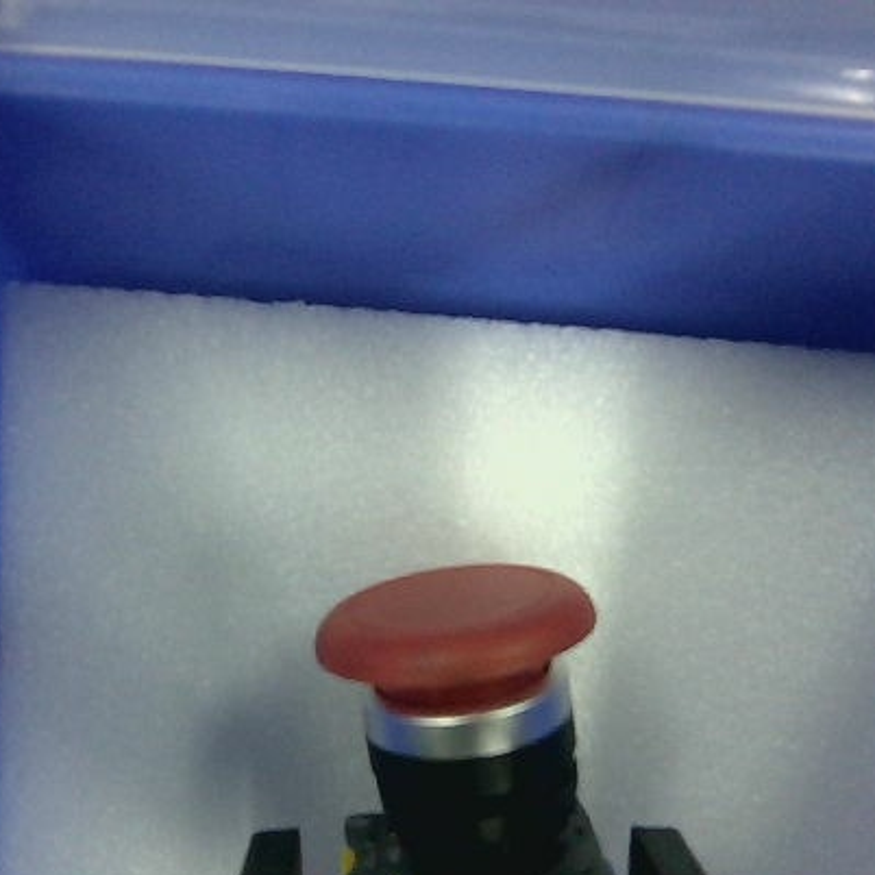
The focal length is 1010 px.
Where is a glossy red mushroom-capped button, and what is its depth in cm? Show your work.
Location: (456, 641)
Opposite edges: (320, 659), (596, 620)
Size in the image = sqrt((596 - 320)^2 + (659 - 620)^2) = 279 px
Actual size: about 3.8 cm
Depth = focal length * actual size / size in the image = 1010 * 3.8 / 279 = 13.8 cm
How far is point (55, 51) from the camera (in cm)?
11.5
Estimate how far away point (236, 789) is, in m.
0.166
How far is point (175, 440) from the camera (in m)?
0.159
